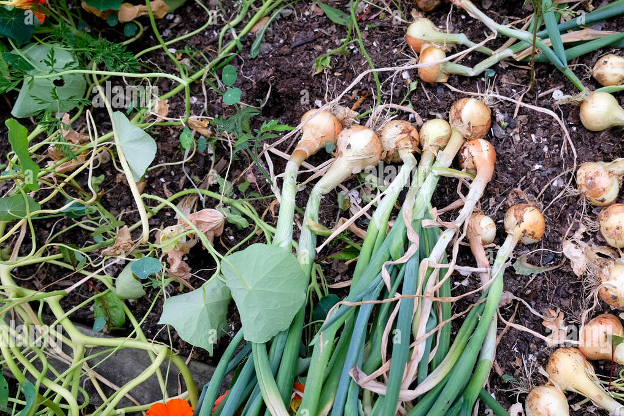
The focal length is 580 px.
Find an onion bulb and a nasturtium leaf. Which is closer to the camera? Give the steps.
Onion bulb: pixel (612, 175), depth ≈ 72.7 cm
Nasturtium leaf: pixel (264, 289), depth ≈ 62.4 cm
Depths: 62.4 < 72.7
Closer to the camera: nasturtium leaf
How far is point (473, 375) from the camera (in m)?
0.67
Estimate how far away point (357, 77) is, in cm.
81.3
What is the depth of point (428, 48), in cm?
77.4
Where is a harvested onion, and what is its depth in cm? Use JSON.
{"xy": [615, 71], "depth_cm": 74.6}
